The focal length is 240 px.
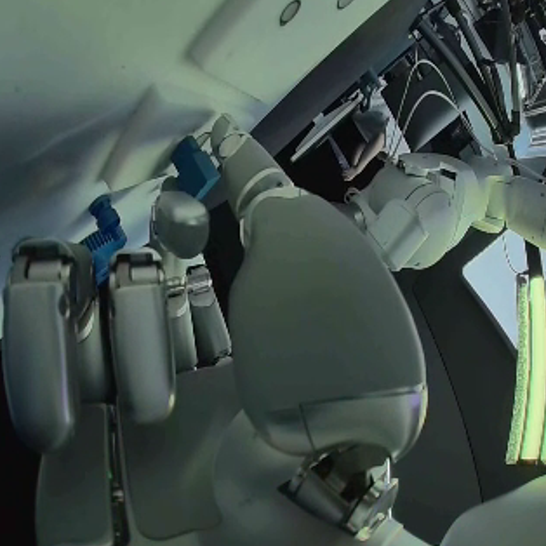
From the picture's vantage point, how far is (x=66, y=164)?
0.062 metres

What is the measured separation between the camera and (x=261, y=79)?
4.61 inches

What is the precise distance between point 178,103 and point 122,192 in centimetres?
6.9

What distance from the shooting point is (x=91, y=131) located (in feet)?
0.201

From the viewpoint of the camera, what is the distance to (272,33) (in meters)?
0.083

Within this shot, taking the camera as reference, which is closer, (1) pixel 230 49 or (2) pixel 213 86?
(1) pixel 230 49

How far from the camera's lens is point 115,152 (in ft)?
0.267

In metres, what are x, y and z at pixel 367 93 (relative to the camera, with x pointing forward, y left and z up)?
(1.180, -0.600, 0.828)

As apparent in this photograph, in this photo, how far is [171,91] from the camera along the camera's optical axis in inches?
3.01

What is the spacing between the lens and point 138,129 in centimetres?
7.7

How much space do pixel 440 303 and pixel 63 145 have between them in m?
2.551

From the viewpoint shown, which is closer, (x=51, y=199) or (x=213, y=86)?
(x=51, y=199)

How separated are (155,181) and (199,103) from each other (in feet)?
0.238

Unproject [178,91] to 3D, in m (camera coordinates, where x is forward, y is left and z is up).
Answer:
(0.080, 0.039, 0.061)

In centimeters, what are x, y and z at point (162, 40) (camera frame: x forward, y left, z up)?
(5.5, 3.5, 6.1)

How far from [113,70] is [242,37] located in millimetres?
51

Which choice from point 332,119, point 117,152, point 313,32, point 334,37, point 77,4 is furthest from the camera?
point 332,119

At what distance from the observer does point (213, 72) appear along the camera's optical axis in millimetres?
79

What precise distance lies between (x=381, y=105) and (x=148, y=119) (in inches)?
69.08

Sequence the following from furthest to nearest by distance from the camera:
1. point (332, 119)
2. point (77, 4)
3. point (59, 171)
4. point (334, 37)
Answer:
point (332, 119) → point (334, 37) → point (59, 171) → point (77, 4)

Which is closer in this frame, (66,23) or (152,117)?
(66,23)

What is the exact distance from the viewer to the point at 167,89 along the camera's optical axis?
0.075 meters

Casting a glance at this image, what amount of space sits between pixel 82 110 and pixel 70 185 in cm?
3.7
